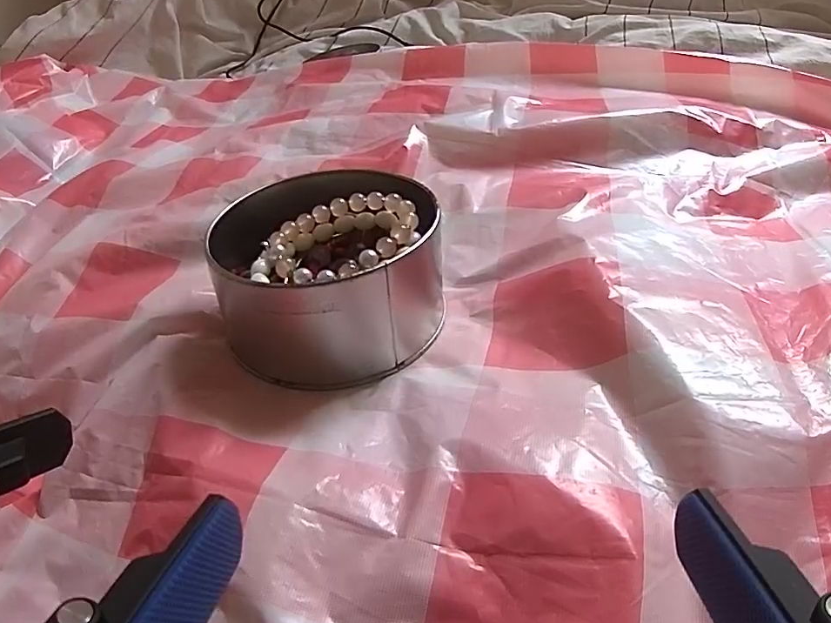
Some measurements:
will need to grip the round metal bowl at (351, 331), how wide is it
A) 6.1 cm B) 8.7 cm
B
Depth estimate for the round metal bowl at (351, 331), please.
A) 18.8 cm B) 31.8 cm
A
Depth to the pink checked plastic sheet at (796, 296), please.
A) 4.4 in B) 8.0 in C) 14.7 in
B
